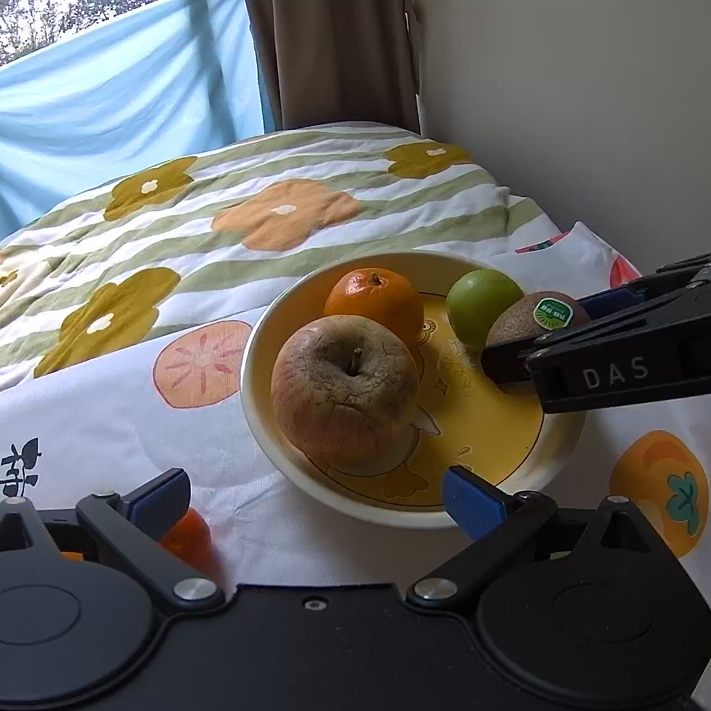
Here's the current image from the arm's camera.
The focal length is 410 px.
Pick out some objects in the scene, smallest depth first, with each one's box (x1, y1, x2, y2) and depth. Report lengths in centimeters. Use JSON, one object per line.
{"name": "brown apple", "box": [271, 315, 419, 463], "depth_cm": 17.3}
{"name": "orange tangerine", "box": [159, 508, 212, 568], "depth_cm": 17.9}
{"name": "green lime", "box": [446, 269, 524, 352], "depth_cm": 22.2}
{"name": "yellow bowl", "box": [241, 250, 585, 529], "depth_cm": 22.4}
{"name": "orange tangerine", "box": [324, 268, 424, 348], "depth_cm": 22.5}
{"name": "brown curtain", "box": [247, 0, 419, 132], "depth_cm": 101.6}

